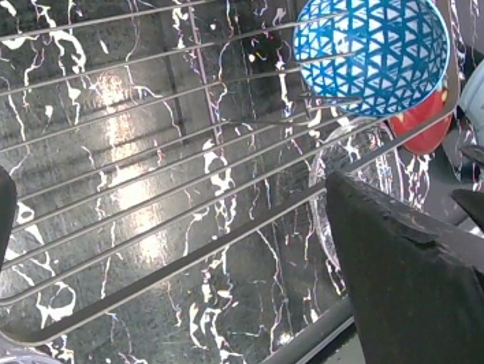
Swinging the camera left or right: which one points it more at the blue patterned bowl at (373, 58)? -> right
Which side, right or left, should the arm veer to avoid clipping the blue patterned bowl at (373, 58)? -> left
